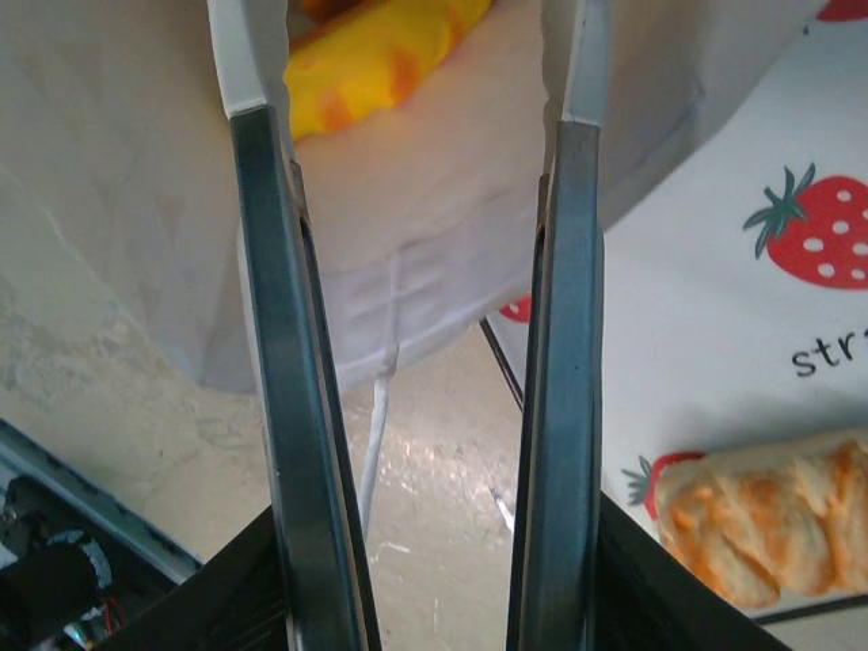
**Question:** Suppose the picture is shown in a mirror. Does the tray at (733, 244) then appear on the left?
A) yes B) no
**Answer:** A

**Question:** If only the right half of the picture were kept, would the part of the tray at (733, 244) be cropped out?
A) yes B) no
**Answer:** B

